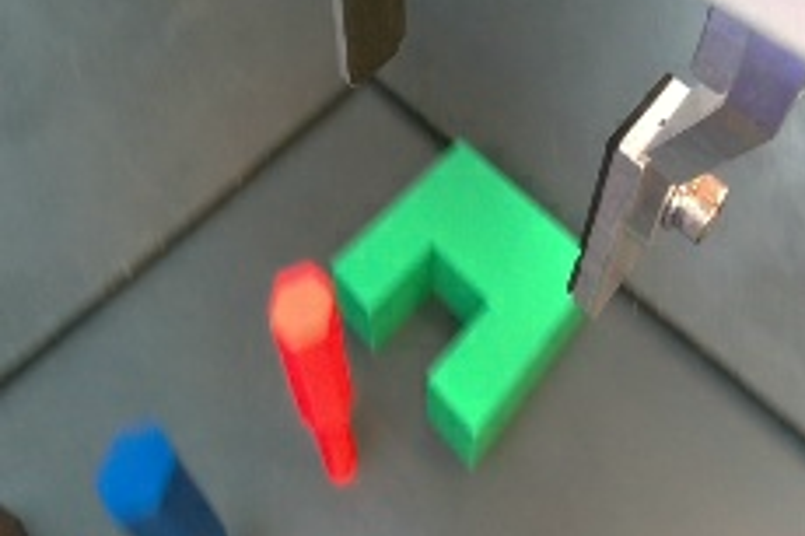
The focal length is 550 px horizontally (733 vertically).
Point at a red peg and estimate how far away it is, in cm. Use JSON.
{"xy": [306, 327], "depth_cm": 18.3}
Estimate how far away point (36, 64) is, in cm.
27.9
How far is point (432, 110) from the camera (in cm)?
36.9
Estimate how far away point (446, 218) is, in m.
0.30
